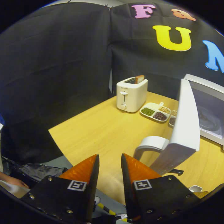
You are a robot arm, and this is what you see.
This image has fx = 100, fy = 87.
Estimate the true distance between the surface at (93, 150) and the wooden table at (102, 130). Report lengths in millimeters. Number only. 116
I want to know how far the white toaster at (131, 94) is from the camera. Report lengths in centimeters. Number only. 48
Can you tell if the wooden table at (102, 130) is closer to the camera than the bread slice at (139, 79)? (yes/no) Yes.
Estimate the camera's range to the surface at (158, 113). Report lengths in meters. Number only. 0.51
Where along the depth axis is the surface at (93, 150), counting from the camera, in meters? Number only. 0.33
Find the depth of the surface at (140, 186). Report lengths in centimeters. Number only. 6
